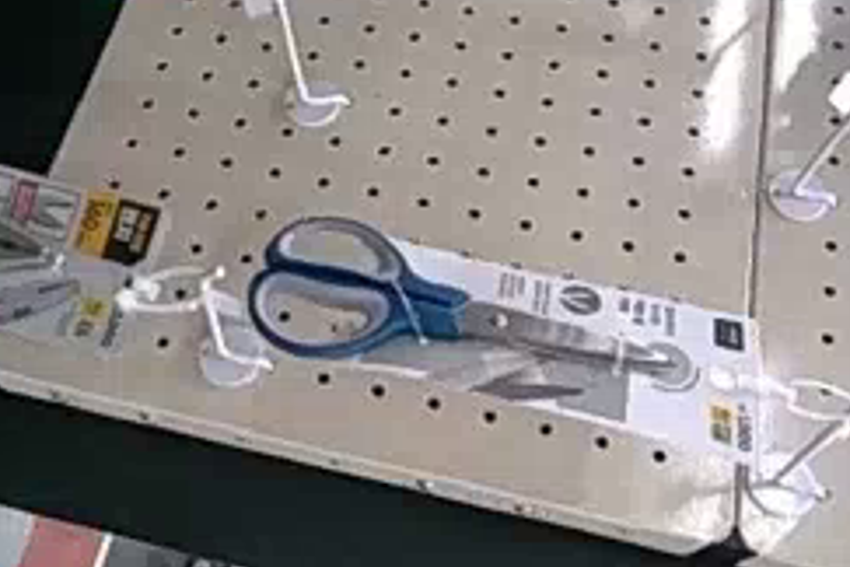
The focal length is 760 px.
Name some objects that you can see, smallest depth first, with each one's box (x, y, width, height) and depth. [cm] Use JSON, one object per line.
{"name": "blue-handled scissors", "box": [248, 217, 424, 154], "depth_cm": 30.6}
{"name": "white metal hook", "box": [199, 266, 74, 105], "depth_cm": 32.2}

